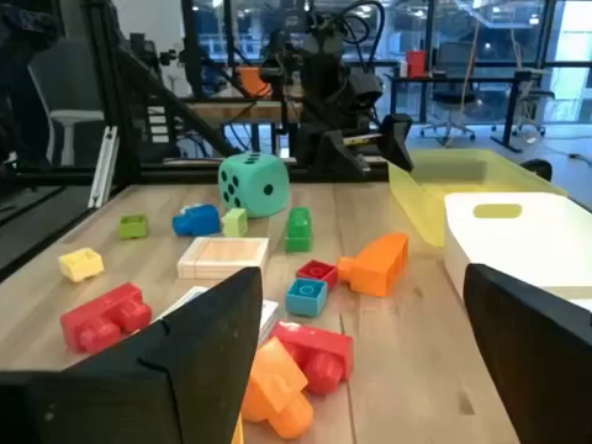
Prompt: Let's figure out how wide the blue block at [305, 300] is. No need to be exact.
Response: 4 cm

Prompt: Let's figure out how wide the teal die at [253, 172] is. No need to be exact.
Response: 11 cm

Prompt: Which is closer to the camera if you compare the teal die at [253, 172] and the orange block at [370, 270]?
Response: the orange block

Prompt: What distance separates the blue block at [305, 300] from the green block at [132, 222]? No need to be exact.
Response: 29 cm

